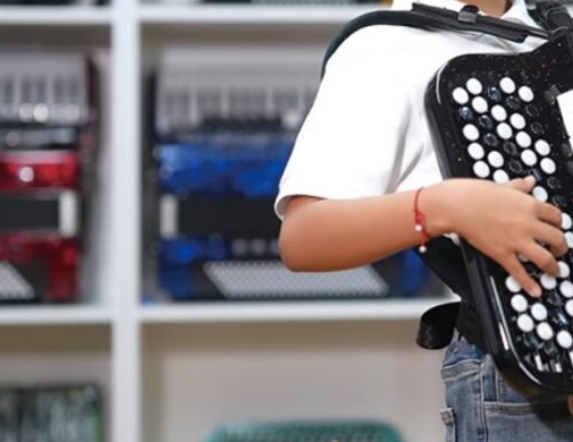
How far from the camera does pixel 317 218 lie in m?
1.16

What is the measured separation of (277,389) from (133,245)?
445 millimetres

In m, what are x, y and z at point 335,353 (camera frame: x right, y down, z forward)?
(0.09, 0.24, 2.59)

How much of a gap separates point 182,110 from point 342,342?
54cm

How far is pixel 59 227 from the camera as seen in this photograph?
7.70 ft

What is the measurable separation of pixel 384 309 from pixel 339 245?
1178mm

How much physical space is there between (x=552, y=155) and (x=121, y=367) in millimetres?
1289

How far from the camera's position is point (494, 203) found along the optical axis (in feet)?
3.55

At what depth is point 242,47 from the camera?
259 centimetres

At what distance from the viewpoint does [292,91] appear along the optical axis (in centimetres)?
242

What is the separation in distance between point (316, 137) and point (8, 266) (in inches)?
49.8

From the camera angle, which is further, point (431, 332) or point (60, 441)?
point (60, 441)

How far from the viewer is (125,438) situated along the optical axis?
7.57 ft

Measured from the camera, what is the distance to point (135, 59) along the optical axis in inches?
91.3

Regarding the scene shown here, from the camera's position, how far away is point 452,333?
1.24 m

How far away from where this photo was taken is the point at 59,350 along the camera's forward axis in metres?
2.59

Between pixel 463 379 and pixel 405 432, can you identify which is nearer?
pixel 463 379

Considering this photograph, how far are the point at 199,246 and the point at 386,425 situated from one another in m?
0.44

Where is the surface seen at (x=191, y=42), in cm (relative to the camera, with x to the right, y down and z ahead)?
(-17, -32, 258)

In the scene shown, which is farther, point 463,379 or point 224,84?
point 224,84

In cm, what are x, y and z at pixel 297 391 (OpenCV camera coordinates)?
(2, 31, 259)
